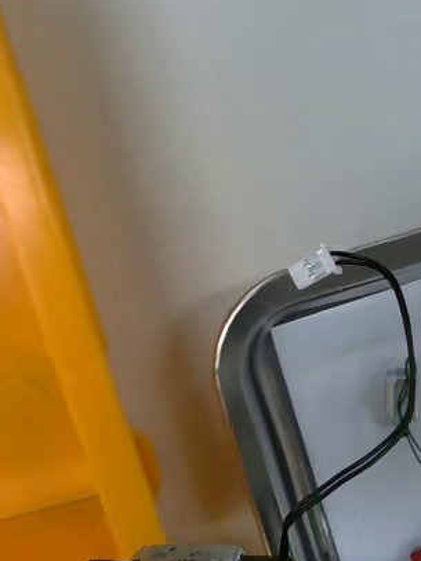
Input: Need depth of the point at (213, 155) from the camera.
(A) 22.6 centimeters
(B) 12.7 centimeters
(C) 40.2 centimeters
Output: (A)
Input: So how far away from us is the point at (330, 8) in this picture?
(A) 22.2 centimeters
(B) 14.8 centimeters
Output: (A)
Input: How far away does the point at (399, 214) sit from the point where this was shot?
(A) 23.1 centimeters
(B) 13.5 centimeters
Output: (A)
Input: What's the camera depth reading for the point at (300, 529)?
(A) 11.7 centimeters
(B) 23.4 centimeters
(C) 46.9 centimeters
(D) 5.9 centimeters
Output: (B)
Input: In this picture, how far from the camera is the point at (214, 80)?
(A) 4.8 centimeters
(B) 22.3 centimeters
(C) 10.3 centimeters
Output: (B)
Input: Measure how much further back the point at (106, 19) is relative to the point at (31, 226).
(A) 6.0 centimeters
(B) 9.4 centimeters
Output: (A)
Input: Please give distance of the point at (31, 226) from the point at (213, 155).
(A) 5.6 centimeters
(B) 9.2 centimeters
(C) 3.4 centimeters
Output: (B)
